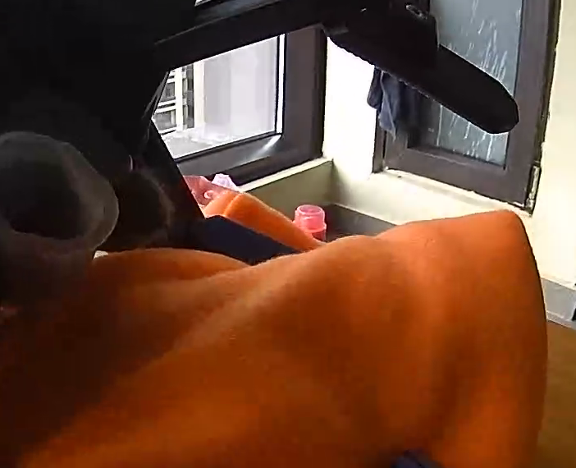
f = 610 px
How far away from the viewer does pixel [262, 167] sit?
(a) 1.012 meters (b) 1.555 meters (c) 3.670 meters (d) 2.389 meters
(b)
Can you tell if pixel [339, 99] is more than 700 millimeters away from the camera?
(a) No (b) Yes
(b)
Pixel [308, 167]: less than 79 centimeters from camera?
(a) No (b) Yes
(a)
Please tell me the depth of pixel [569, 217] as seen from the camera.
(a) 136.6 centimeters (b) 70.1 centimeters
(a)
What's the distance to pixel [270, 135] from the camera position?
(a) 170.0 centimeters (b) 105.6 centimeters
(a)
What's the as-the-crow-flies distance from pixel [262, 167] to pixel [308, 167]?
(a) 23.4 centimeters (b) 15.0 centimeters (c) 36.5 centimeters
(b)
